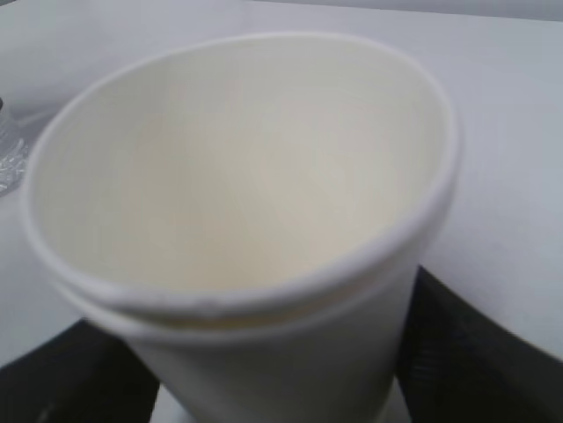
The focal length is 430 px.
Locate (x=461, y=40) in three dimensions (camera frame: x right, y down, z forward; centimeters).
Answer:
(12.3, -10.7, 30.1)

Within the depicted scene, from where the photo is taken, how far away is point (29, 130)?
0.961 ft

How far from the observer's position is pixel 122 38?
417 millimetres

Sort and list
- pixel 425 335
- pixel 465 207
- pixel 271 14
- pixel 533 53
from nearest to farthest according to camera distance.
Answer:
pixel 425 335
pixel 465 207
pixel 533 53
pixel 271 14

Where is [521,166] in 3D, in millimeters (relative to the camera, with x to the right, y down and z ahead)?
(105, -13, 193)

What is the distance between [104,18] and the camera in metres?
0.478

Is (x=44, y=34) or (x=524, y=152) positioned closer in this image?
(x=524, y=152)

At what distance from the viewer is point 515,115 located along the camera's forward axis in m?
0.223

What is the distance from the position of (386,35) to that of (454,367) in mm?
295

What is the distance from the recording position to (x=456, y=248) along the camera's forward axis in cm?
16.3

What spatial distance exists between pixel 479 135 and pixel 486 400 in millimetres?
169

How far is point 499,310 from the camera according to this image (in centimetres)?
14.1

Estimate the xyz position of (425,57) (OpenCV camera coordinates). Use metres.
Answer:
(0.095, -0.092, 0.290)

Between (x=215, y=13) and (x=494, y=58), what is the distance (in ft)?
0.910

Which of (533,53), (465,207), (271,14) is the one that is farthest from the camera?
(271,14)

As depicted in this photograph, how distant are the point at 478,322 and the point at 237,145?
69mm

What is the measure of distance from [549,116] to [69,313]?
0.236 metres

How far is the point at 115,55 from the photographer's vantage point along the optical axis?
38.4 centimetres

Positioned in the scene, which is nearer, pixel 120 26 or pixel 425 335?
pixel 425 335

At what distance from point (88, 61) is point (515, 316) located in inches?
14.91

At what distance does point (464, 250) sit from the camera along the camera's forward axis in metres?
0.162

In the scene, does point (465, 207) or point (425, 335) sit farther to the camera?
point (465, 207)

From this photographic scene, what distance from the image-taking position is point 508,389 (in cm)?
6.6
